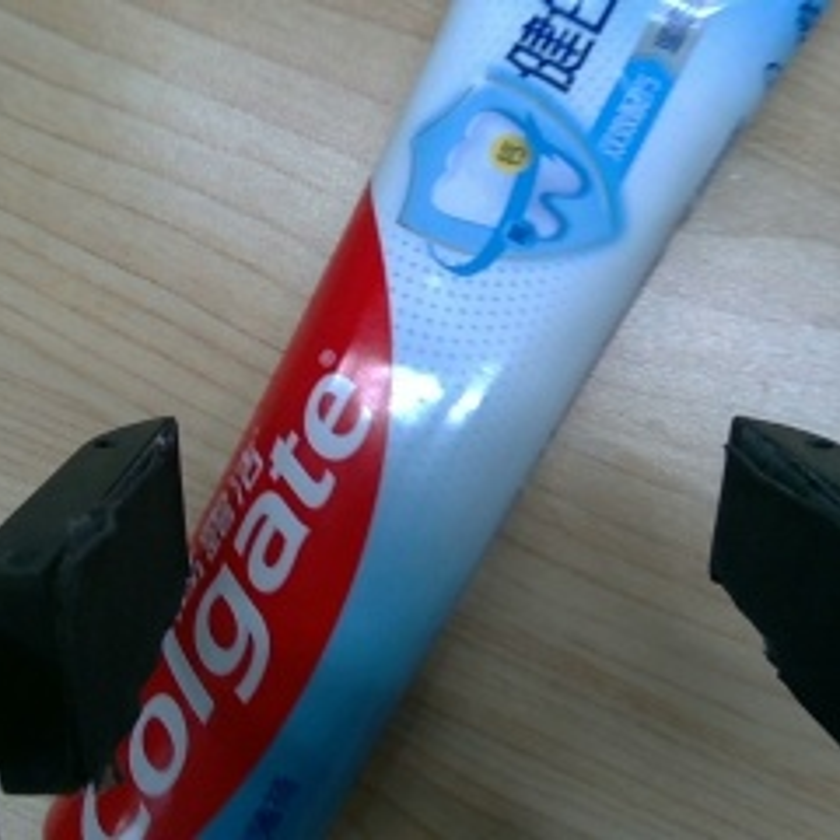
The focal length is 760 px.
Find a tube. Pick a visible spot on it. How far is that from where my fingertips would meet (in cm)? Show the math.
Where the fingertips would meet: at (444, 463), depth ≈ 11.2 cm
Tube: at (432, 421), depth ≈ 10.3 cm
Forward = object depth - fingertip depth = 10.3 - 11.2 = -0.9 cm
Right of the fingertips ≈ -0.2 cm
Down from the fingertips ≈ -0.6 cm
Distance = √(forward² + right² + down²) = √((-0.9)² + (-0.2)² + (-0.6)²) = 1.1 cm
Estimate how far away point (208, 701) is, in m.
0.10
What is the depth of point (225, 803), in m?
0.10
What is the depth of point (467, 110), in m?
0.11
